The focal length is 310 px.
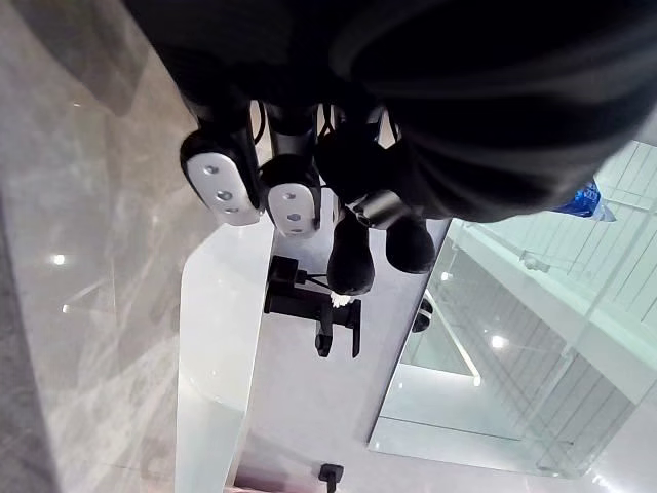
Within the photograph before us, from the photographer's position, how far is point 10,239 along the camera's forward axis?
6.3cm

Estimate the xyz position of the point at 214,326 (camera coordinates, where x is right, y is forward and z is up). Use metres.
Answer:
(-0.188, 0.468, -0.103)

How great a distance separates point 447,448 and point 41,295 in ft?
3.492

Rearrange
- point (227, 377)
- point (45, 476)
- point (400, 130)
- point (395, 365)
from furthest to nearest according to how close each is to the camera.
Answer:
1. point (395, 365)
2. point (227, 377)
3. point (45, 476)
4. point (400, 130)

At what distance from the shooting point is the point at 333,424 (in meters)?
0.752

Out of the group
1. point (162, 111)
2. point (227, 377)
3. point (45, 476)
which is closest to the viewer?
point (45, 476)

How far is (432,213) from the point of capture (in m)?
0.081

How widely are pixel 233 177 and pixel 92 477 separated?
11.6cm

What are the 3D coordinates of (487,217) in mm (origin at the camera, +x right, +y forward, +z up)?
(34, 70, 9)

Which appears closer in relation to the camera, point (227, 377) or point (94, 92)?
point (94, 92)

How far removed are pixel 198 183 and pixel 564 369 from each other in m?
1.128

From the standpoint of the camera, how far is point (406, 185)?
7.9 cm

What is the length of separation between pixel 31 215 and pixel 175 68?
1.77 inches

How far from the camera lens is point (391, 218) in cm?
9.2

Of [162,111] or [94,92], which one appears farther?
[162,111]

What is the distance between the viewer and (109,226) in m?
0.094

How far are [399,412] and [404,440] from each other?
82mm

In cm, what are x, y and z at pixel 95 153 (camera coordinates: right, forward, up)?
(-6.6, 8.3, 2.9)

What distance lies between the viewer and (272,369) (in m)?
0.689

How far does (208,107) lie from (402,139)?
48mm

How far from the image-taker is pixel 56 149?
0.231ft

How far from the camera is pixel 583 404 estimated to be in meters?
0.915
